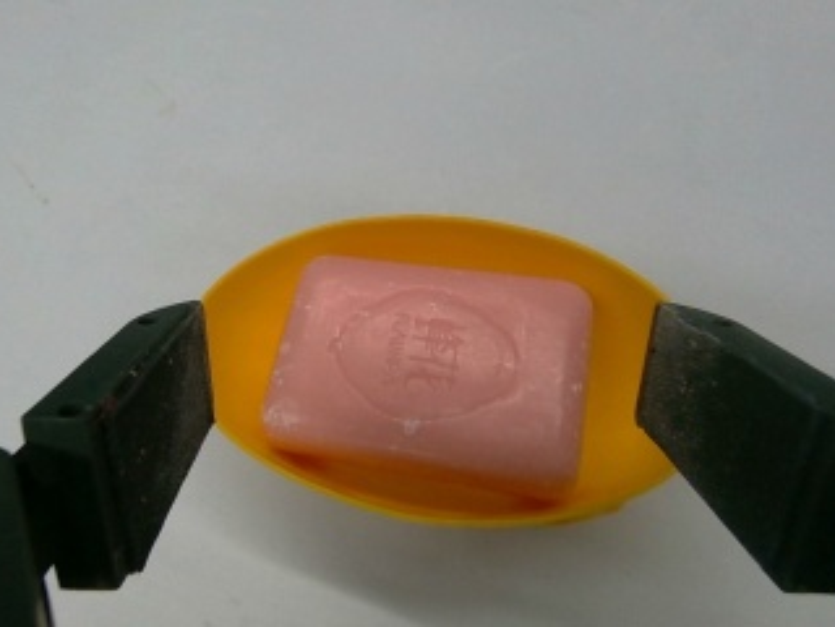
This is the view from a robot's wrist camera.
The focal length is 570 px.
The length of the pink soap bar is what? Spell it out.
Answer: Three inches.
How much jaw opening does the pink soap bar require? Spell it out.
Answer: Two inches.
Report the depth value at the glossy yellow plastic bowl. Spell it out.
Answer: Six inches.
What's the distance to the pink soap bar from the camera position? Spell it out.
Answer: Five inches.
